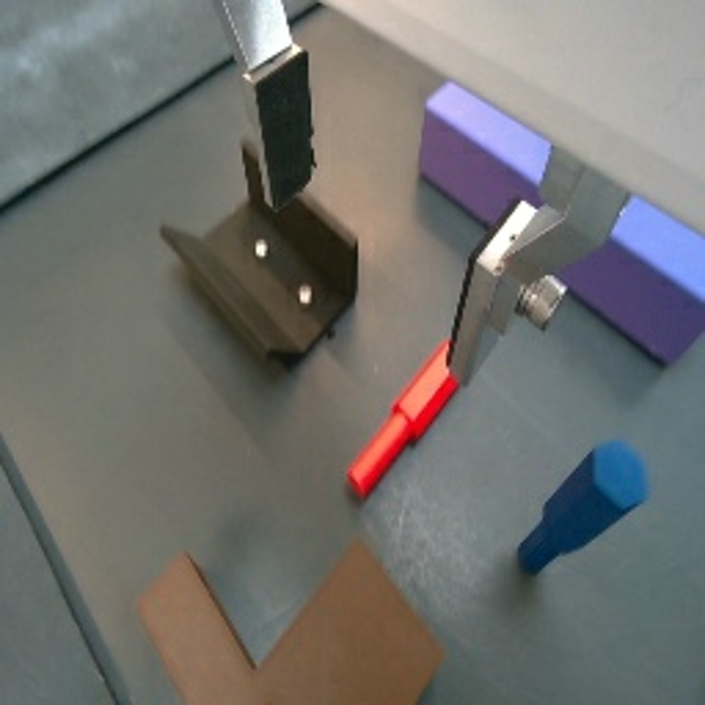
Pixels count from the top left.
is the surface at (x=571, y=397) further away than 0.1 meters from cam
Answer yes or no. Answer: yes
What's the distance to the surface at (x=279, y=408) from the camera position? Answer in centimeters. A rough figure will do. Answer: roughly 29 centimeters
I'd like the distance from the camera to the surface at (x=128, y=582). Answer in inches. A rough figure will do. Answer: roughly 10 inches
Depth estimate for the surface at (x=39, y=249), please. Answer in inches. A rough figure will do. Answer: roughly 14 inches
